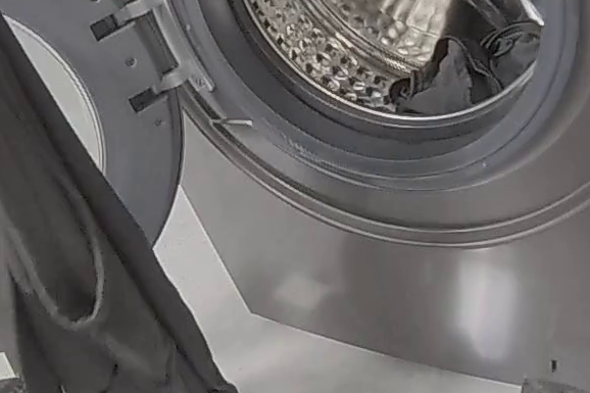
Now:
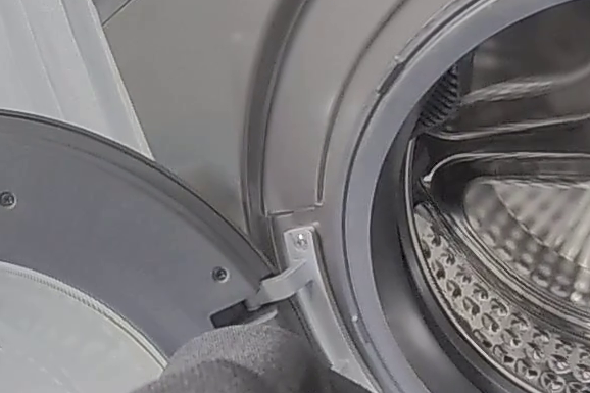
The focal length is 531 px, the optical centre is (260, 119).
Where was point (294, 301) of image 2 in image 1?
[149, 18]
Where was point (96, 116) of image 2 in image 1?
out of view
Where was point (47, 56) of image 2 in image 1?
out of view
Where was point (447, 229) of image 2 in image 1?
out of view
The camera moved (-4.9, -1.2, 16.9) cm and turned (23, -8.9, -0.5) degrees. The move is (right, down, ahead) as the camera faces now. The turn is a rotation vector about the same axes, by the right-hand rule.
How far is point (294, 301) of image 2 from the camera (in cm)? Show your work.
In image 1: (149, 18)
Lens distortion: too large to triangulate
Depth ≈ 34.3 cm
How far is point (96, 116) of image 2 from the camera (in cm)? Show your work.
In image 1: out of view, so can't triangulate
Depth ≈ 131.3 cm
